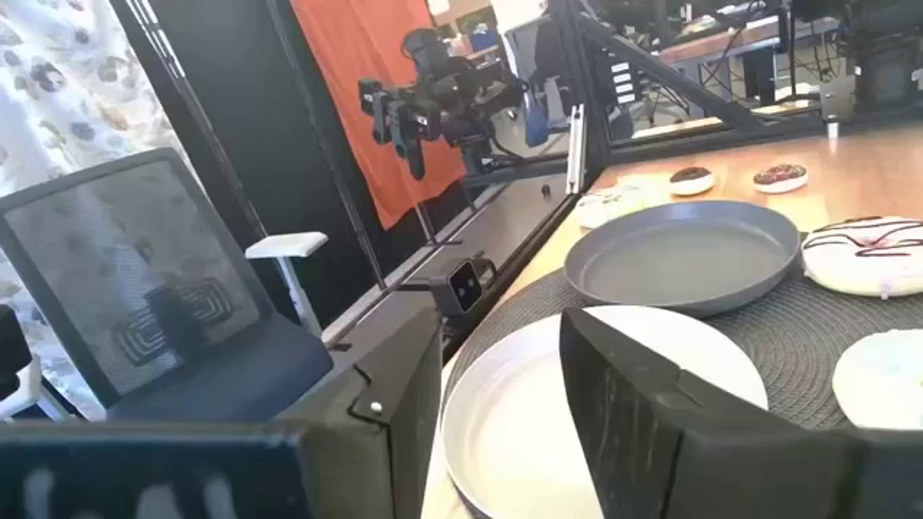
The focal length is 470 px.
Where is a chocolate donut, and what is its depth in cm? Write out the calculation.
Position in the image: (694, 179)
Edges: (669, 181), (714, 181)
Span in pixels = 714 − 669 = 45 px
True span ≈ 5.6 cm
Depth = focal length × true span ÷ span in pixels = 470 × 5.6 ÷ 45 = 58.5 cm
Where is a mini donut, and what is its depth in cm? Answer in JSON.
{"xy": [863, 251], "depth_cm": 31.7}
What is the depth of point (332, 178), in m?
2.17
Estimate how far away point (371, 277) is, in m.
2.35
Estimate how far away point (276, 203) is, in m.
1.99
